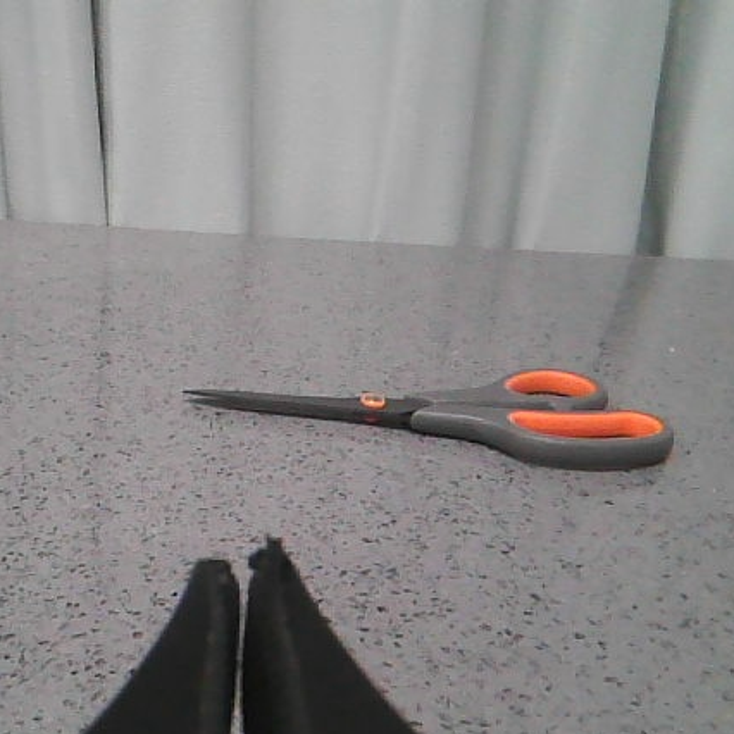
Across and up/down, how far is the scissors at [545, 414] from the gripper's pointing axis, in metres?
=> 0.127 m right, 0.065 m down.
